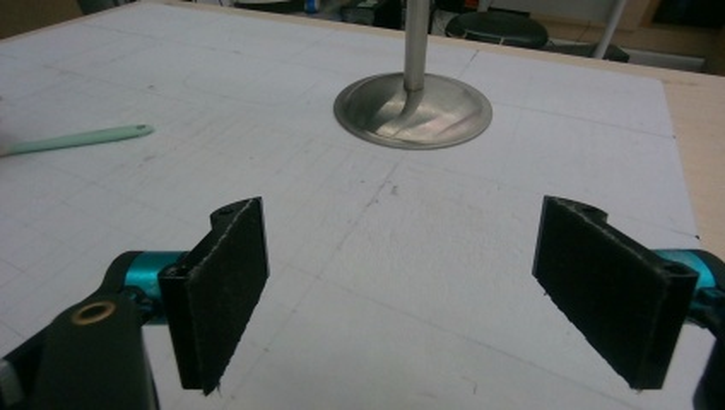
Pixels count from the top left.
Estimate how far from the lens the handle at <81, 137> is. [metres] The depth is 0.317 metres.
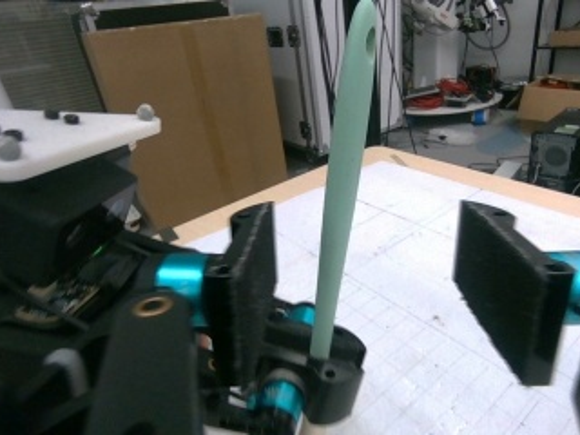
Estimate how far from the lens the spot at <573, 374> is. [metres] The depth is 0.263 metres.
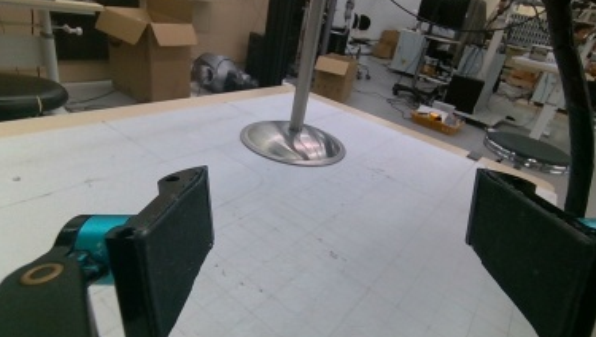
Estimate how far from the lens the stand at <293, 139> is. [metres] The depth is 0.468 metres.
